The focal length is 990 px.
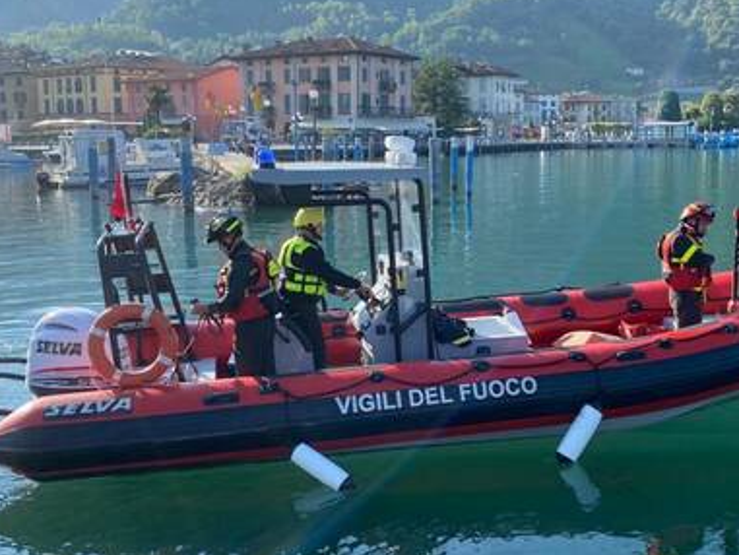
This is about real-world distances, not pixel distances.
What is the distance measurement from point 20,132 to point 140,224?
74.7 metres

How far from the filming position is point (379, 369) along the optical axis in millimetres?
7407

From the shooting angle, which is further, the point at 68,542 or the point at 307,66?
the point at 307,66

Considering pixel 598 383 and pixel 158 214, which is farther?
pixel 158 214

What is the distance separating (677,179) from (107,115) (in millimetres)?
50172

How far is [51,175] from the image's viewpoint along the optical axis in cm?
4265

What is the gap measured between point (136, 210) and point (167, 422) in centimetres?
2730

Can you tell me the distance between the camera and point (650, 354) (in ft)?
25.3

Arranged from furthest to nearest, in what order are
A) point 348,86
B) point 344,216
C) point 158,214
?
point 348,86 → point 158,214 → point 344,216

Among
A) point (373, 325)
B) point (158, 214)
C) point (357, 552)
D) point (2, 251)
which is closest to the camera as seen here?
point (357, 552)

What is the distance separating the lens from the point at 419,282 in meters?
8.01

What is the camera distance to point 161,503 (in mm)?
7487

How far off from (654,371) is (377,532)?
8.27 ft

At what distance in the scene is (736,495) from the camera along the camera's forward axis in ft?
23.7

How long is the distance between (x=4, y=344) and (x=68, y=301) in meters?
3.04

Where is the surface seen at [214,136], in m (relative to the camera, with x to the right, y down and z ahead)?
(-11.49, -10.46, 74.34)

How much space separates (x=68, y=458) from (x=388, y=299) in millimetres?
2646

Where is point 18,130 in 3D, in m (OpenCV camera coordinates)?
(-27.63, -11.56, 79.92)

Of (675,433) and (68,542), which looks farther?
(675,433)

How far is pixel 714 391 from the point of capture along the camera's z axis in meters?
7.82

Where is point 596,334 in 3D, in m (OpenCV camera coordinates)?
(2.04, 0.52, 8.77)

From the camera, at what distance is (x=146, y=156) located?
44.6 metres

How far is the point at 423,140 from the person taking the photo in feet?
227
